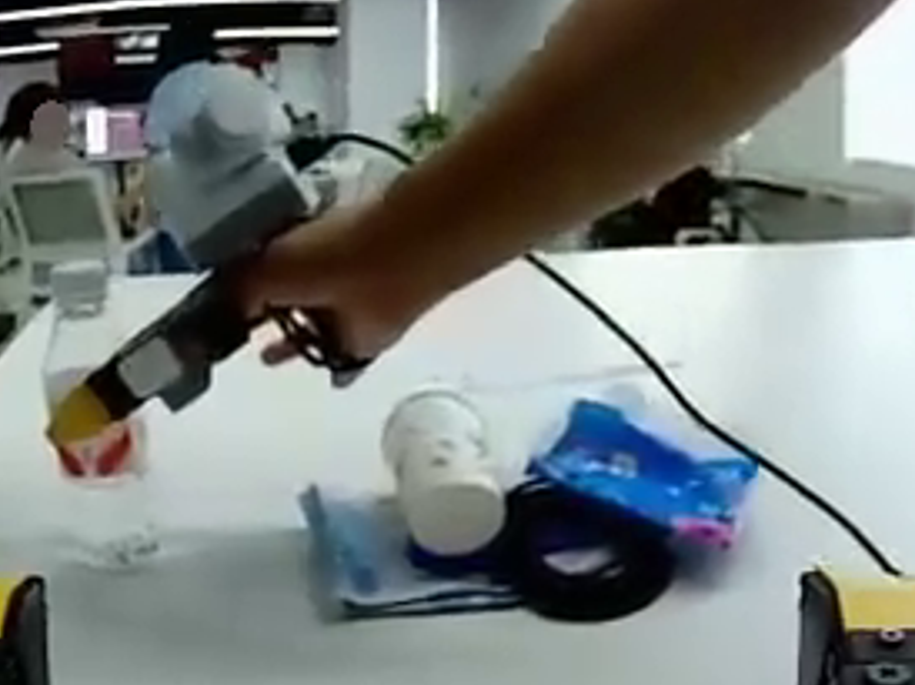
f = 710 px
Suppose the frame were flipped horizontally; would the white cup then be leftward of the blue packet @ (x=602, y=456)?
No
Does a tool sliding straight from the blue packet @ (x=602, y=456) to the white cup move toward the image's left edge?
Yes
